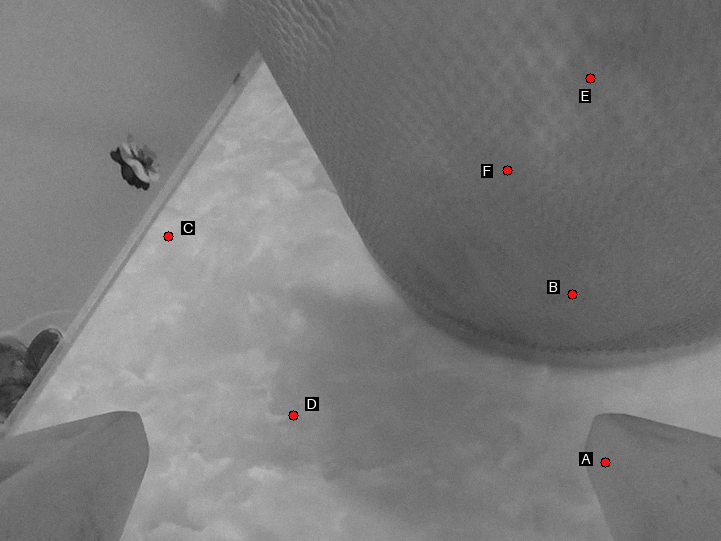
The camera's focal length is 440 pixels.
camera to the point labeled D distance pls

19.5 centimetres.

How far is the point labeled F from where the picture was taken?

9.4 centimetres.

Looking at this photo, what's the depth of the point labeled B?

13.3 centimetres.

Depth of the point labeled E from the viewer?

7.2 centimetres.

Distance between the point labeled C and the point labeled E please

26.4 centimetres.

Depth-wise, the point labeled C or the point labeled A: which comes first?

The point labeled A.

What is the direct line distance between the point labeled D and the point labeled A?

13.8 centimetres.

